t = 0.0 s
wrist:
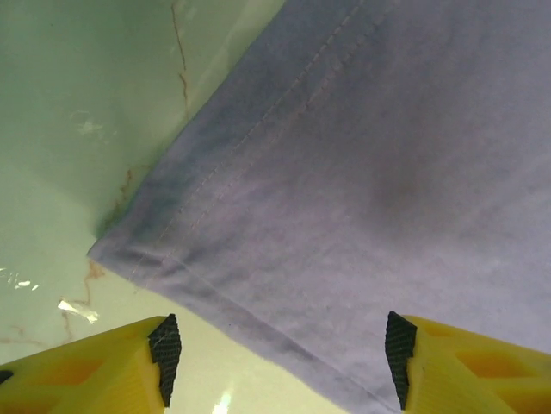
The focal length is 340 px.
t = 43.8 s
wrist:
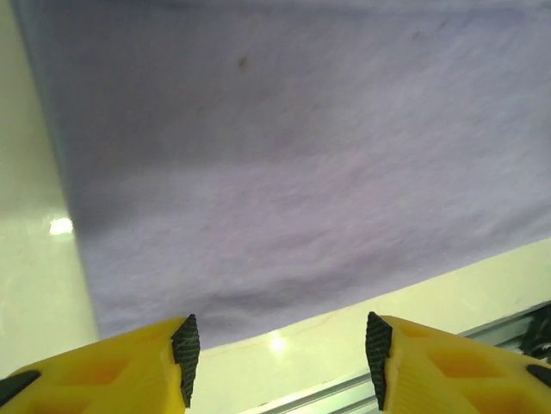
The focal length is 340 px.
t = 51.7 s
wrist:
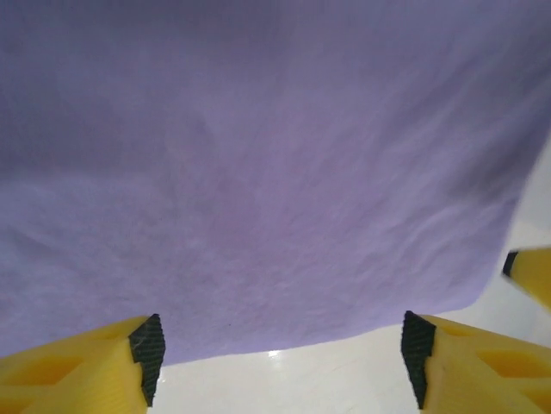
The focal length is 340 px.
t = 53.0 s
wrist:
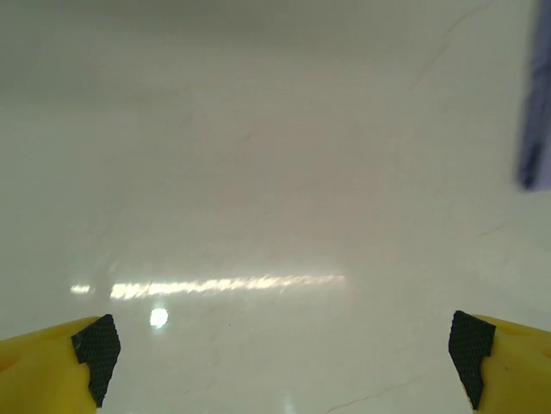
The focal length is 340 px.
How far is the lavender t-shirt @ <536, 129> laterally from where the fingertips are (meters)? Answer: right by 0.200 m
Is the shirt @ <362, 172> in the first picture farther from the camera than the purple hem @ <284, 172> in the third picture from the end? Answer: nope
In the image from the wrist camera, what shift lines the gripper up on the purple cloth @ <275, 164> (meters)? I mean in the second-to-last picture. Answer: left by 0.002 m and up by 0.019 m
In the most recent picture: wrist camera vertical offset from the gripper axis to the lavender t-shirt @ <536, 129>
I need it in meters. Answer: up by 0.013 m
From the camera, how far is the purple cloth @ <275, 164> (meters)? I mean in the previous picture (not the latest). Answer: ~0.166 m
